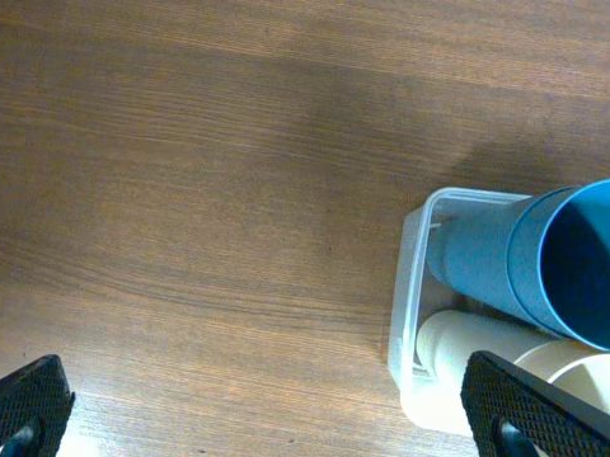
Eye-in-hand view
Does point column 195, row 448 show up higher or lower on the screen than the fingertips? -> Point column 195, row 448 is lower in the image.
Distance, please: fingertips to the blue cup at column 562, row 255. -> It's 11.6 inches.
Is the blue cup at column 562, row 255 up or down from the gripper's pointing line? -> Move the gripper down.
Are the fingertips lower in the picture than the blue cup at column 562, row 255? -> Yes.
